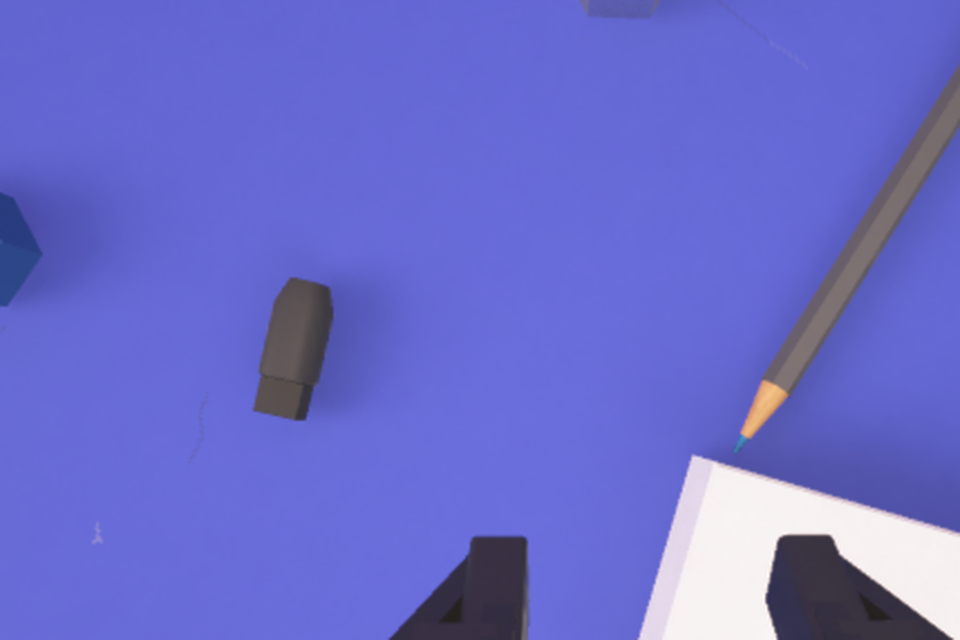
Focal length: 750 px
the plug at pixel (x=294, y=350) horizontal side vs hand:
left
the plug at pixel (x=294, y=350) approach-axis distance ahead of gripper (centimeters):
8.8
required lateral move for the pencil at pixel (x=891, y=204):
right
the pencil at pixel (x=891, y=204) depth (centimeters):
17.4
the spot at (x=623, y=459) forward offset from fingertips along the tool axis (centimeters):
8.5
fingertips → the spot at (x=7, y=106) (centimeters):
19.1
